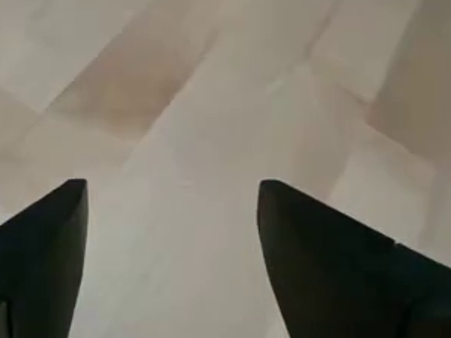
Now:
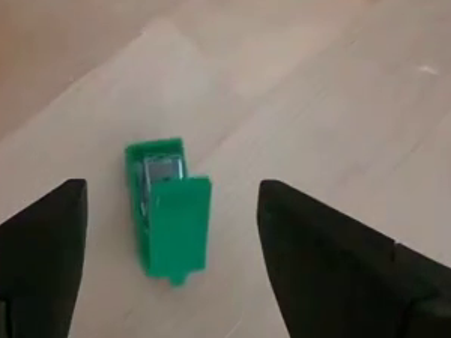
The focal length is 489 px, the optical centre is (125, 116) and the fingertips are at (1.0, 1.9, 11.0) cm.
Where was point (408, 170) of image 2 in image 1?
[179, 267]
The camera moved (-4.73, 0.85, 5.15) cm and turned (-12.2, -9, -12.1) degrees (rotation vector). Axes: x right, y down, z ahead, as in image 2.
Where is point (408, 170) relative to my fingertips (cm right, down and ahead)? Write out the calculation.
In image 1: (179, 267)
Lens distortion: small
With the camera's turn undone = (179, 267) rotated by (12.2, 9, 12.1) degrees = (232, 177)
Parallax in x = 232 - 408 = -176 px
Pixels from centre = 232 - 125 = 107 px
Depth = (focal length * move right - pixels from centre * move ahead) / parallax = (489 * (-4.73) - 107 * 5.15) / (-176) = (-2312.97 - 551.05) / (-176) = -2864.02 / (-176) = 16.3 cm
Right of the camera = (x - centre x) * depth / focal length = (408 - 125) * 16.3 / 489 = 9.4 cm
Down from the camera = (y - centre y) * depth / focal length = (170 - 116) * 16.3 / 489 = 1.8 cm
Offset = (right, down, depth) - fingertips = (9.4, 1.8, 16.3) - (1.0, 1.9, 11.0) = (8.4, -0.1, 5.3) cm
If I closed now, would that point be between the fingertips? no
